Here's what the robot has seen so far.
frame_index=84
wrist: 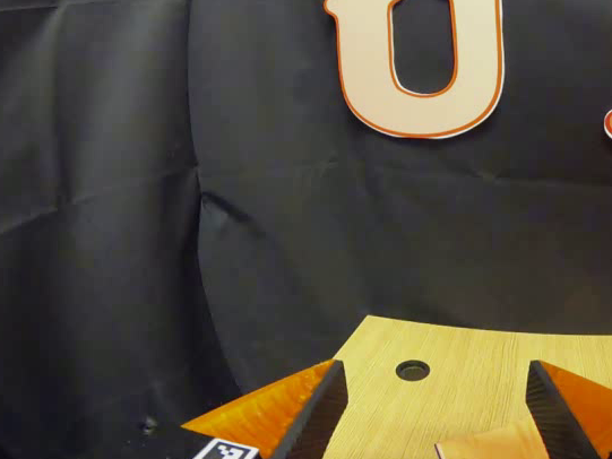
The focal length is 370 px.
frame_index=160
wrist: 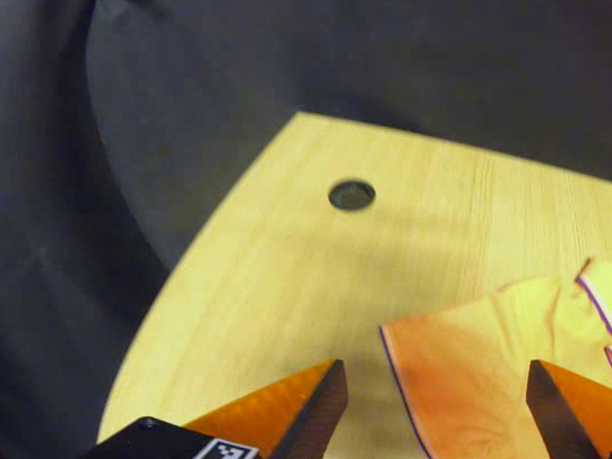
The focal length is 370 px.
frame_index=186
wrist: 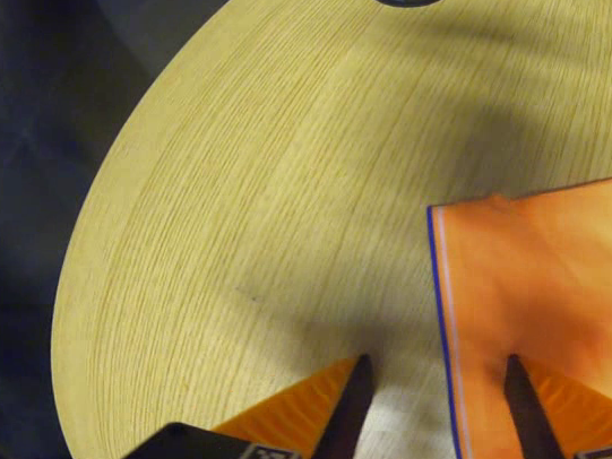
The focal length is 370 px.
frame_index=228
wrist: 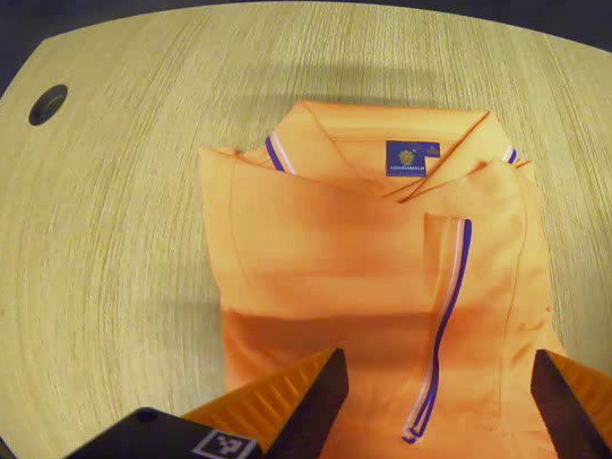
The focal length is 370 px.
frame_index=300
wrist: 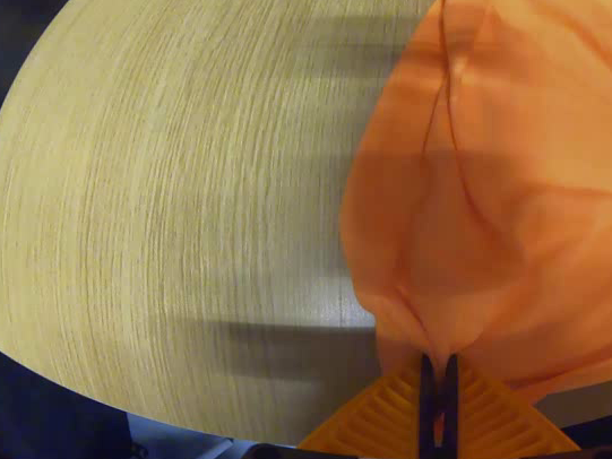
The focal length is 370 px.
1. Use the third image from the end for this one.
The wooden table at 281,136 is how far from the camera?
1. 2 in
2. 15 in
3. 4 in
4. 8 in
4
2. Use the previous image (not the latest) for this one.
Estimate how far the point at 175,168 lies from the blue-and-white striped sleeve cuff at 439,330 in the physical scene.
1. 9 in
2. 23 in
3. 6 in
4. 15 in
1
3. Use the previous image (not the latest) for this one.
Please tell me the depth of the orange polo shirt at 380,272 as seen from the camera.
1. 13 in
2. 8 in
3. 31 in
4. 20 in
2
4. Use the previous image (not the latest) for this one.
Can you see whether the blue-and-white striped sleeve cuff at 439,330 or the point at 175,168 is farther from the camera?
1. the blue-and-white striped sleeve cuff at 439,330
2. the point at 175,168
2
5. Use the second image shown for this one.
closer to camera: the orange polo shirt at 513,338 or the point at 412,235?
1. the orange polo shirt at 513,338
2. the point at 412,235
1
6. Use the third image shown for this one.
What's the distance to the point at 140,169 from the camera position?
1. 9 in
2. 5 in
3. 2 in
1
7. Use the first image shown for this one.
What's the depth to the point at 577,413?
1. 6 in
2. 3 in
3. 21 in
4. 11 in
2
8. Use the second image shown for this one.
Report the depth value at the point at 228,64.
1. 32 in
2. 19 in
2
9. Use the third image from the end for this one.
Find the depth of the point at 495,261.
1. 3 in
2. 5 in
2
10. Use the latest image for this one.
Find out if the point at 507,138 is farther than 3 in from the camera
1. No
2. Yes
2
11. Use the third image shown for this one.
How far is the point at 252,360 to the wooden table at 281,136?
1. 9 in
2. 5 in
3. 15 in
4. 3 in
2
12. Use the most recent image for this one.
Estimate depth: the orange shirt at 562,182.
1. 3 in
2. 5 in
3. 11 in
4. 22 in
2
